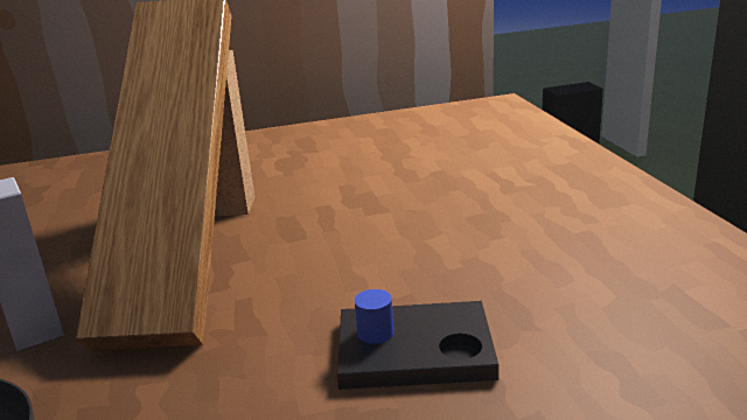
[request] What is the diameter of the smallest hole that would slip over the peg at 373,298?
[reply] 0.8 inches
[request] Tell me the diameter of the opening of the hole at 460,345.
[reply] 0.9 inches
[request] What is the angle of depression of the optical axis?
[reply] 25 degrees
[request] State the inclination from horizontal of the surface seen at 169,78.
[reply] 35 degrees
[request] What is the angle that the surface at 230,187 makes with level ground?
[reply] 90 degrees
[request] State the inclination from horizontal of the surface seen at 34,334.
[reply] 90 degrees
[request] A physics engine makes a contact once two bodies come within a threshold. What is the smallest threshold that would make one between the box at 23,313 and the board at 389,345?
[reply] 6.4 inches
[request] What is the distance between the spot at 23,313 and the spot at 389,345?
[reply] 8.2 inches
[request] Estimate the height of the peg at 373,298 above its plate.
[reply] 0.8 inches
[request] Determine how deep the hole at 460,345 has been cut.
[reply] 0.3 inches
